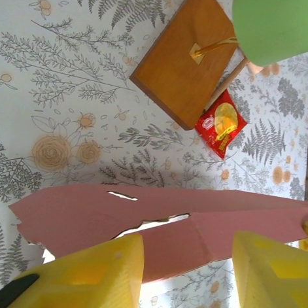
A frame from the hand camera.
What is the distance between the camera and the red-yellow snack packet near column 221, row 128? 17.3 inches from the camera.
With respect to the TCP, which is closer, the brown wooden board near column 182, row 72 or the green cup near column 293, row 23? The green cup — that one's closer.
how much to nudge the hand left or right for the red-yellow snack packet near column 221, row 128 About 2.4 inches right.
